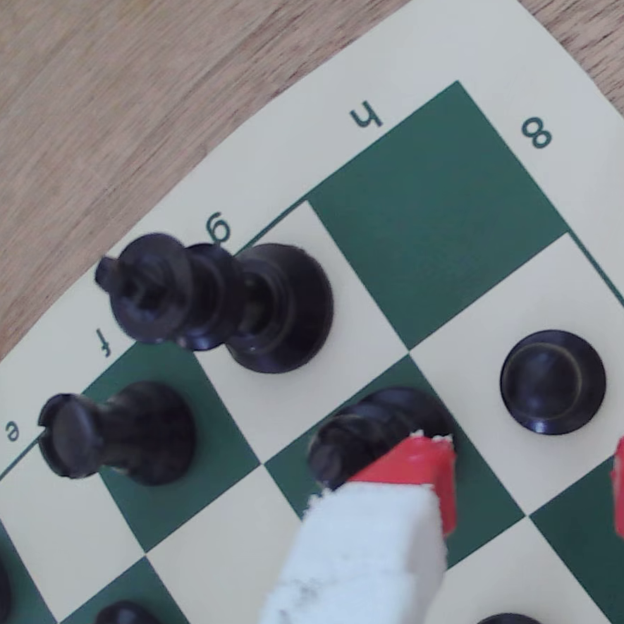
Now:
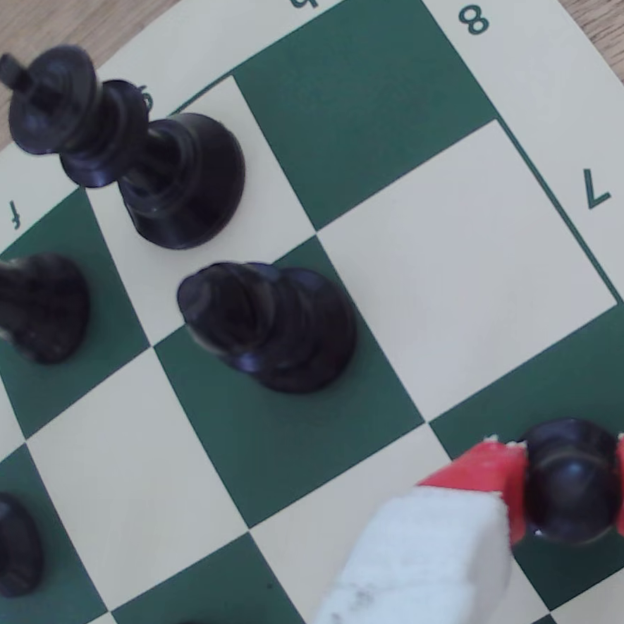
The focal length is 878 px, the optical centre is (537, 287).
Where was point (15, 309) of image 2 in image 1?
[127, 448]
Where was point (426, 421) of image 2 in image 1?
[526, 515]
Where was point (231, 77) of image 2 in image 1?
[306, 202]
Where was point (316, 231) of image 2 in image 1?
[408, 350]
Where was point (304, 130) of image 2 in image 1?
[385, 253]
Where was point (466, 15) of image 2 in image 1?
[529, 129]
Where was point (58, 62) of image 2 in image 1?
[151, 253]
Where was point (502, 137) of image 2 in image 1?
[574, 249]
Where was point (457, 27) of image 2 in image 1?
[522, 141]
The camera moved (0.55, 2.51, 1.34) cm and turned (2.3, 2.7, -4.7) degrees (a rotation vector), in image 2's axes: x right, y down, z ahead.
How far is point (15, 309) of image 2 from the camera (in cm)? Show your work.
Same point in image 1: (127, 448)
Lens distortion: too large to triangulate
Depth ~ 12.4 cm
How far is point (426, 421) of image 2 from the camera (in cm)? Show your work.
Same point in image 1: (526, 515)
Lens distortion: too large to triangulate
Depth ~ 13.9 cm
